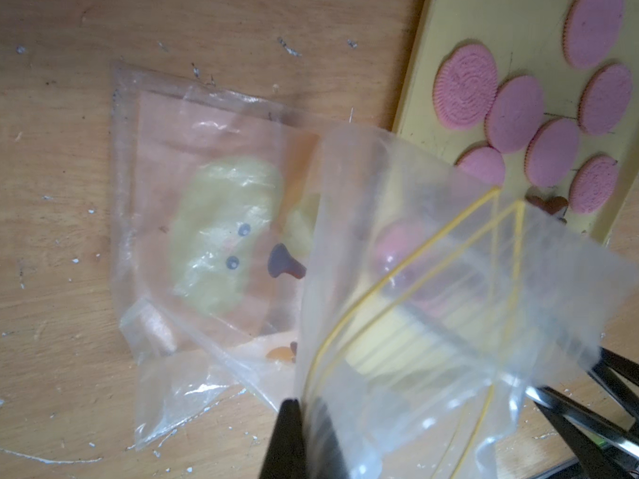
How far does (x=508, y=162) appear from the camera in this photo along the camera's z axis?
0.229m

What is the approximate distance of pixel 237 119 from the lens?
15.3 cm

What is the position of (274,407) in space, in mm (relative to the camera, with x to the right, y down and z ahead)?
(-34, 114, 230)

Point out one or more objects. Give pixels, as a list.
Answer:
- resealable bag [446, 292]

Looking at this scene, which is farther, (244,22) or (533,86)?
(533,86)

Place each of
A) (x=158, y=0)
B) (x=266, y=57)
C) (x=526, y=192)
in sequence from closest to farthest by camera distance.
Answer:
(x=158, y=0)
(x=266, y=57)
(x=526, y=192)

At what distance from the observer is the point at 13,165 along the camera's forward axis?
0.408 feet

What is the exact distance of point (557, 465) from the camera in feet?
1.550

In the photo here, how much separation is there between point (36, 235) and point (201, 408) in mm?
139

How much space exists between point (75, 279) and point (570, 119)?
0.326 m

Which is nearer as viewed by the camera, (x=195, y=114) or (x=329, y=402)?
(x=329, y=402)

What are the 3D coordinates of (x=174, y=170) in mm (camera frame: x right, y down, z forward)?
(-71, -32, 150)

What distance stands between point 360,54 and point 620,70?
202mm

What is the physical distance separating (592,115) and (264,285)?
0.257 m

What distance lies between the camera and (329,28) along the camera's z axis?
0.506ft

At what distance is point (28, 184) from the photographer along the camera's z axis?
0.128 meters

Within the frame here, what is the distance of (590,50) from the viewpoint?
21.9cm

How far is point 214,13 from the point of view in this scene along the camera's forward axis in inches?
5.26
